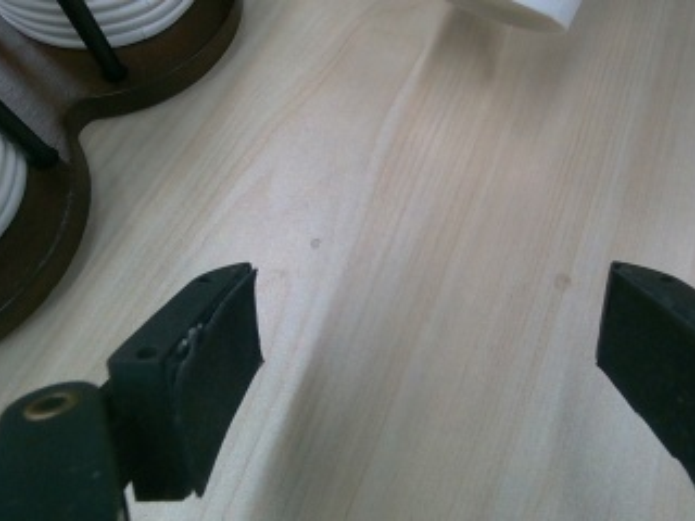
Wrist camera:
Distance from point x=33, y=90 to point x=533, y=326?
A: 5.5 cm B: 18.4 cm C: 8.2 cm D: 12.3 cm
B
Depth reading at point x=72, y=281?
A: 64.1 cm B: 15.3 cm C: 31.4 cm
B
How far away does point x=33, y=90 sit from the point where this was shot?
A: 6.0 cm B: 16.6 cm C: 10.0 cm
B
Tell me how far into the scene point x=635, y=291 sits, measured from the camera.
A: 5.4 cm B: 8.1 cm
B
